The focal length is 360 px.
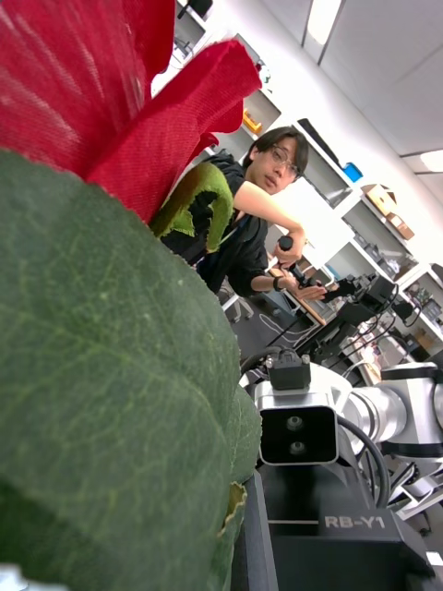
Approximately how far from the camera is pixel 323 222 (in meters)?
3.257

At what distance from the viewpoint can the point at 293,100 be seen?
16.794ft

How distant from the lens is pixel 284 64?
16.610 ft

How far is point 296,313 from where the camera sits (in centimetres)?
482.8

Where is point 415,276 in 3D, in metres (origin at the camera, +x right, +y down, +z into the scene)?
(2.678, -0.262, 4.913)

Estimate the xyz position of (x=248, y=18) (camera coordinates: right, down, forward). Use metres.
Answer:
(0.410, -3.895, 5.029)

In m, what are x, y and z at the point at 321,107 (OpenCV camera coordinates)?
(1.444, -2.666, 5.084)

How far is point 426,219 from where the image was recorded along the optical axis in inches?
197.86

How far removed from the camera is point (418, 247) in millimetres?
5077

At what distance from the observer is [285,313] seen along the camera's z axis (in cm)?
471.1

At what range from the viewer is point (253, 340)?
3.745 meters

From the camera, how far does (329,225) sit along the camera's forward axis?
10.693 feet
